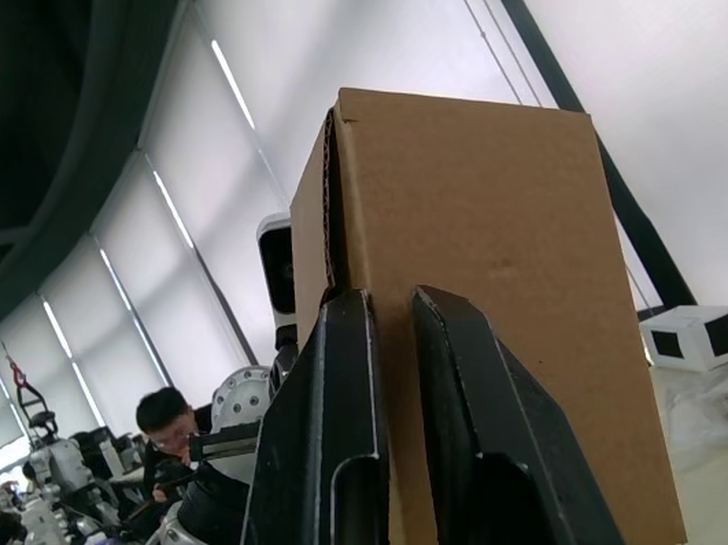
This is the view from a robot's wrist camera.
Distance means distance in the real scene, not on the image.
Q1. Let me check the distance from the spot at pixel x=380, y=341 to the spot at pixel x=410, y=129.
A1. 5 cm

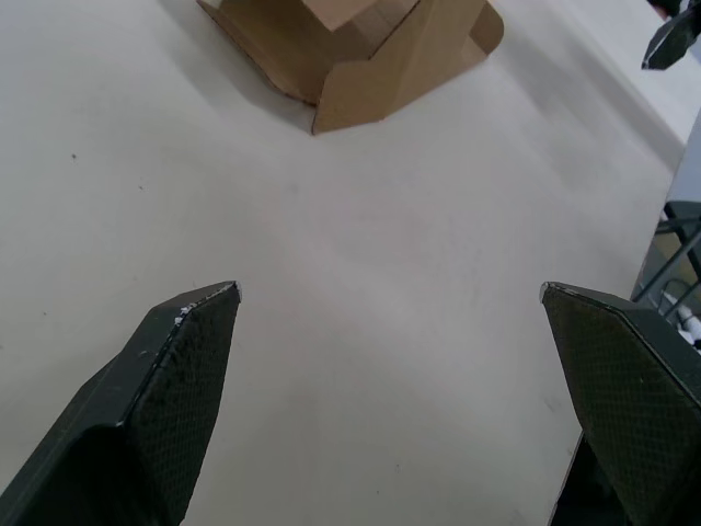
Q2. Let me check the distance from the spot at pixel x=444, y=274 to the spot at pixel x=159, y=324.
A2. 16 cm

